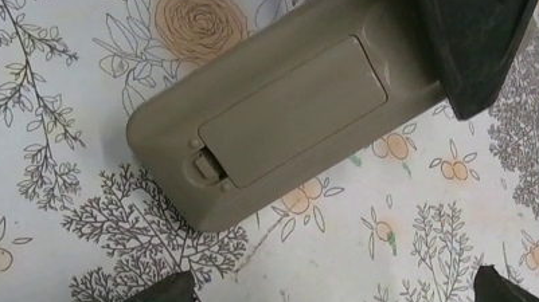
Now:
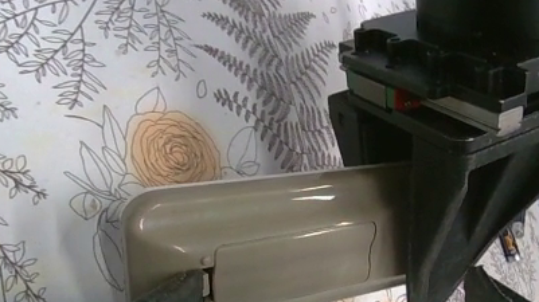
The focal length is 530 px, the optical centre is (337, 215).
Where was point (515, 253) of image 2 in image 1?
out of view
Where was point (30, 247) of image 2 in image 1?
[66, 99]
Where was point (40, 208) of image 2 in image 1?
[73, 68]
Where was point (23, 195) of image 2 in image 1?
[58, 58]
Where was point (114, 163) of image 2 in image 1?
[139, 30]
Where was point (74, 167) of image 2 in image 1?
[101, 34]
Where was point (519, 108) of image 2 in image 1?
out of view
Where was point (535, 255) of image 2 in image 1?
out of view
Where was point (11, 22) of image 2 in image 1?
out of view
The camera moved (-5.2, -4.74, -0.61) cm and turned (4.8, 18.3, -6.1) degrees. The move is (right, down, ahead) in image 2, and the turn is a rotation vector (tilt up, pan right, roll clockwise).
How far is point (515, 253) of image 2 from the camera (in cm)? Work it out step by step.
Match in image 1: out of view, so can't triangulate
Depth by eye: about 39.4 cm
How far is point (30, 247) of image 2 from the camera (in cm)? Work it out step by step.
Match in image 1: (66, 99)
Lens distortion: small
Corrected for the turn = (66, 99) rotated by (-4.8, -18.3, 6.1) degrees = (-174, 76)
Parallax in x = -174 - 30 = -204 px
Pixels from centre = -174 - 337 = -511 px
Depth = (focal length * move right - pixels from centre * move ahead) / parallax = (530 * (-5.2) - (-511) * (-0.61)) / (-204) = (-2756 - 311.71) / (-204) = -3067.71 / (-204) = 15.0 cm
